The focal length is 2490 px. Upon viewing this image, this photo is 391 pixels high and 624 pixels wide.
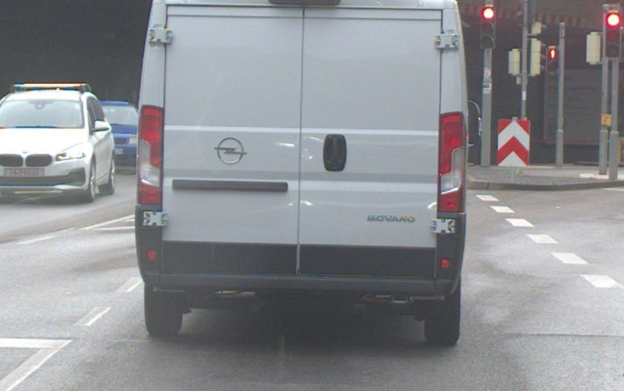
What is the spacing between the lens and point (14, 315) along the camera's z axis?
17.9 m

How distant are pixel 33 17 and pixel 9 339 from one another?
2352 inches

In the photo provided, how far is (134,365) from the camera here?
14944 millimetres

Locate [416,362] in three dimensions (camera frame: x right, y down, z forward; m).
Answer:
(0.64, 1.01, 15.31)

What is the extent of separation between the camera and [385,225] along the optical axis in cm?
1497

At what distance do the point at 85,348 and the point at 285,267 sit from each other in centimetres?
141

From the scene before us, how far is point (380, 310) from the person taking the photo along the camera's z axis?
1585 centimetres

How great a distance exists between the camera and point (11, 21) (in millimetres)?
77721

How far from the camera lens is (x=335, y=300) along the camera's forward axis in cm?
1501

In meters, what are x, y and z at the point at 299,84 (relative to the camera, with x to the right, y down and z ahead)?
(-0.07, -0.66, 15.02)

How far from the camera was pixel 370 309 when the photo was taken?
15.0 meters

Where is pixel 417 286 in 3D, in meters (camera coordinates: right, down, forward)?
(0.63, 0.54, 15.02)

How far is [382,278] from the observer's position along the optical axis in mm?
15027

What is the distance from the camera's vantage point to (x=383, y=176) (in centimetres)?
1503
